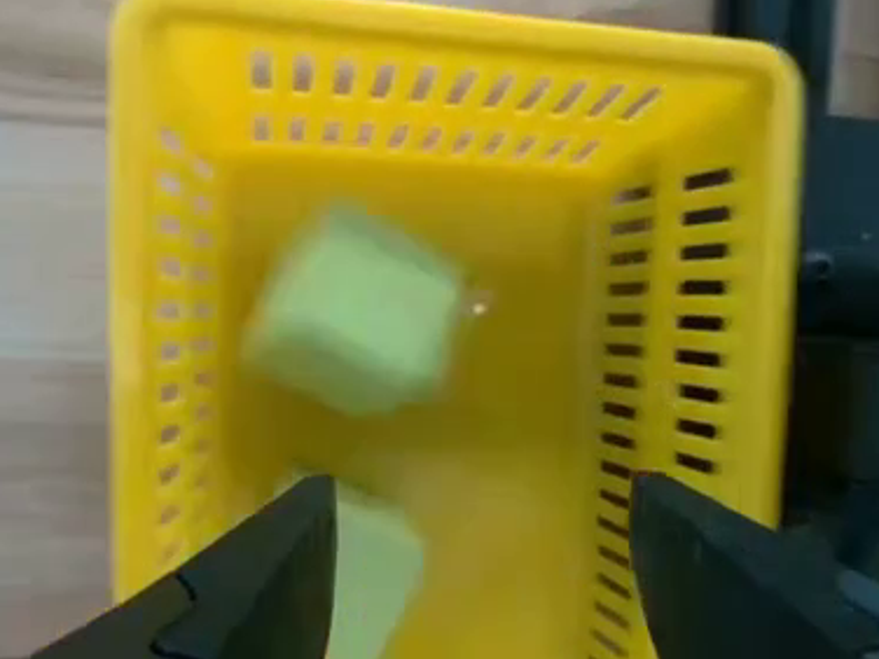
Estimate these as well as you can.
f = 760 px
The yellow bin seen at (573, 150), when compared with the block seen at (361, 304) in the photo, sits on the right.
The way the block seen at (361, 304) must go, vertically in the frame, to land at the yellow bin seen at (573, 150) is up.
